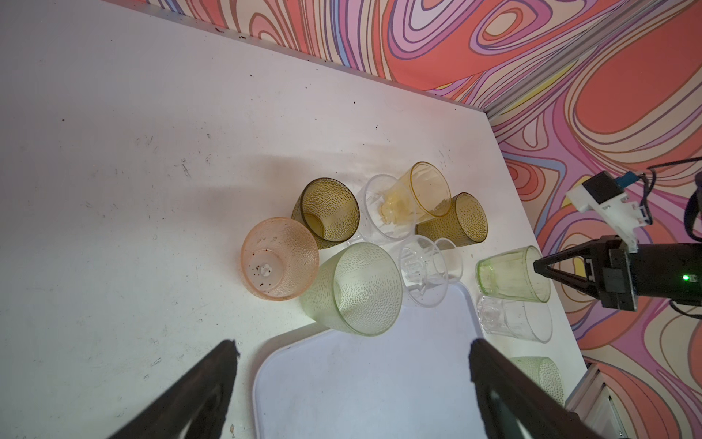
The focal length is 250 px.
Input: Distance of the surface at (124, 123) from the lens?
Output: approx. 0.266m
Input: From where this photo was taken, how far away is the surface at (166, 267)?
Output: approx. 0.247m
Input: Which is the closer of the two, the surface at (558, 174) or the surface at (76, 59)?
Output: the surface at (76, 59)
Input: How far off is the surface at (610, 356) from whoever took this picture?
Output: approx. 0.608m
